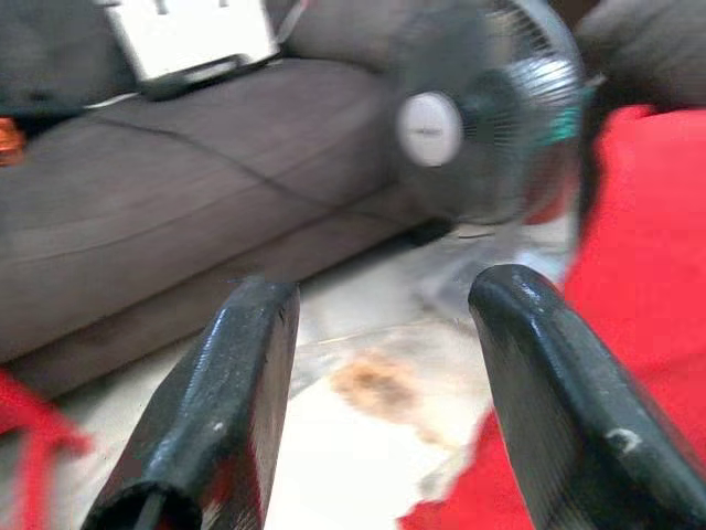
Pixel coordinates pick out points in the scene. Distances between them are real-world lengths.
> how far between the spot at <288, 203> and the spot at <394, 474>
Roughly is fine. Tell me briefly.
Straight line: 0.47 meters.
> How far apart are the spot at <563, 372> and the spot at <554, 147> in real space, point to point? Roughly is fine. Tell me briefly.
Around 0.59 meters.
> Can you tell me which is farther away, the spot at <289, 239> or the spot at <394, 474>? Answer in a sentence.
The spot at <289, 239> is deeper.
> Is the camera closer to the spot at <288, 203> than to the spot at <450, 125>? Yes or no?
no
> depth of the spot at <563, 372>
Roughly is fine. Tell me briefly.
Depth: 0.06 meters.
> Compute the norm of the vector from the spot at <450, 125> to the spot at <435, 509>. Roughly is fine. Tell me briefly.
Best guess: 0.49 meters.
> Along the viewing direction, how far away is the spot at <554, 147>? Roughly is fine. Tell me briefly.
Estimated at 0.58 meters.
